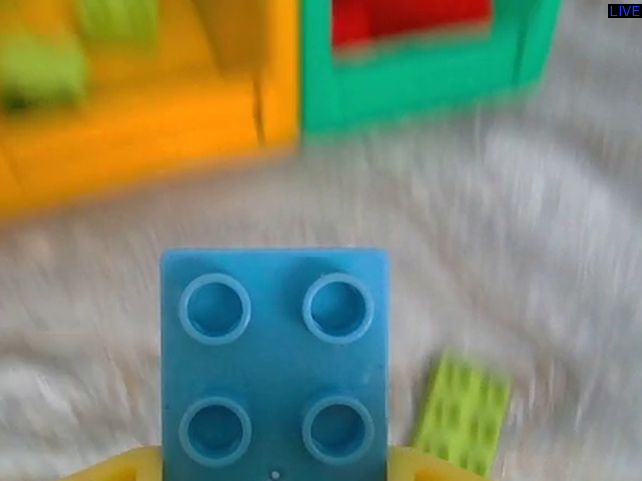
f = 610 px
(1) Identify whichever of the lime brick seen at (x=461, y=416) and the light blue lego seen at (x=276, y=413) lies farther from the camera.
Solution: The lime brick
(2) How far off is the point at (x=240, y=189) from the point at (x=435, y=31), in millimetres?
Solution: About 108mm
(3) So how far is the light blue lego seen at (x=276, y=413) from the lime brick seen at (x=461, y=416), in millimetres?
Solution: About 183mm
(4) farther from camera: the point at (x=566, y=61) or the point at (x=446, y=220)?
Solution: The point at (x=566, y=61)
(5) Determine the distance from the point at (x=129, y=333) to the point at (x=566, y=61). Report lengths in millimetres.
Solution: About 267mm
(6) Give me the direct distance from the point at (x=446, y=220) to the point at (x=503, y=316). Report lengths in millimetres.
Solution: About 49mm
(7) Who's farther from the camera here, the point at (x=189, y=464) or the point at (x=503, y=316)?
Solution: The point at (x=503, y=316)
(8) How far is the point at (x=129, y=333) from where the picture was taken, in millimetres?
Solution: About 225mm
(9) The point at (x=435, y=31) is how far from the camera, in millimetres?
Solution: About 269mm
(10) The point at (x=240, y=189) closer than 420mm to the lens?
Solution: Yes
